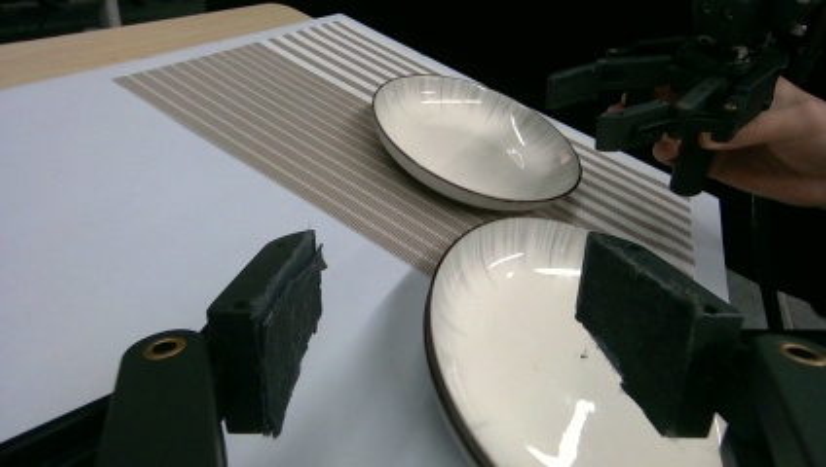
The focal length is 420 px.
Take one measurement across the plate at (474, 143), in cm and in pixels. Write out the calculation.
Real size ~ 17.3 cm
Opposite edges: (374, 95), (567, 192)
Size in pixels = sqrt((567 - 374)**2 + (192 - 95)**2) = 216 px
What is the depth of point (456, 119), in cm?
41.0
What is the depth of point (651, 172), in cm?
45.6
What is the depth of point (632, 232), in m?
0.362
